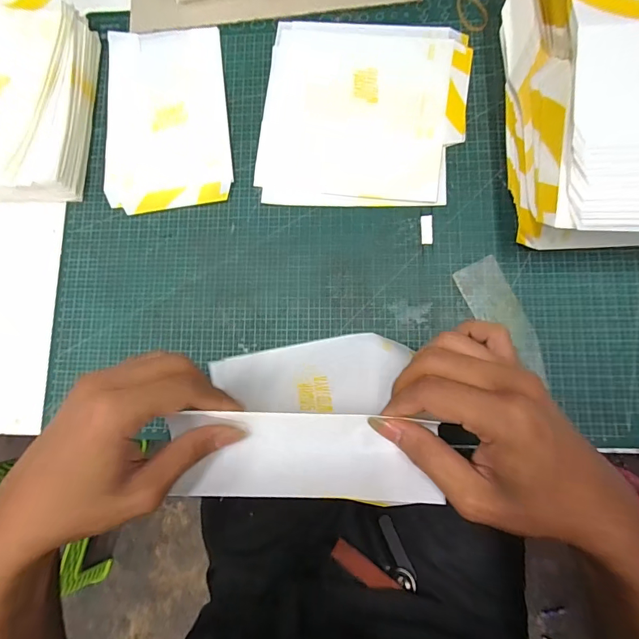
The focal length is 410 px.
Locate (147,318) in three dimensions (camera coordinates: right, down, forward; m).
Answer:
(-0.164, -0.001, 0.391)

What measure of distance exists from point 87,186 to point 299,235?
22.5cm

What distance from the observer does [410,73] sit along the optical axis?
15.91 inches

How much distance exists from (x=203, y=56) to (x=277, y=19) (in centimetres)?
8.8

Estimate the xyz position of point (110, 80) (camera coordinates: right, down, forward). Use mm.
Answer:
(-220, -251, 430)

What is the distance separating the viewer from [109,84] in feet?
1.41

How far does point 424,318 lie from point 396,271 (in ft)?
0.17

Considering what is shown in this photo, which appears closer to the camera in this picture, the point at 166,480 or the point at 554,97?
the point at 166,480

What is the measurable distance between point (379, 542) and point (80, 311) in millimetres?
388

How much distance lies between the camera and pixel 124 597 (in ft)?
3.33

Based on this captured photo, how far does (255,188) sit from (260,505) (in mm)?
335

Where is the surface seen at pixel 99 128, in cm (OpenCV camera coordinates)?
(-22.8, -19.8, 42.5)

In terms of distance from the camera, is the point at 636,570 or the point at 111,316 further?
the point at 111,316

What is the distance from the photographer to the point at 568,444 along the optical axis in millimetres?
207

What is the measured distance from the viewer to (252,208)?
1.308 ft

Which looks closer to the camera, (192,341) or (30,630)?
(30,630)

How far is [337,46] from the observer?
1.373 feet

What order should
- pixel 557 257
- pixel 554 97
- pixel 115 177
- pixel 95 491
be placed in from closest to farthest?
1. pixel 95 491
2. pixel 554 97
3. pixel 557 257
4. pixel 115 177

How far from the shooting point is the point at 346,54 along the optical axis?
1.363 feet

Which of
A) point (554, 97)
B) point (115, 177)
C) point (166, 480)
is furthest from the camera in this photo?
point (115, 177)

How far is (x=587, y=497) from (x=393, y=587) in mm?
275

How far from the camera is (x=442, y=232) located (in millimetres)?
381

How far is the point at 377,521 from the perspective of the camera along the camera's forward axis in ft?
1.51
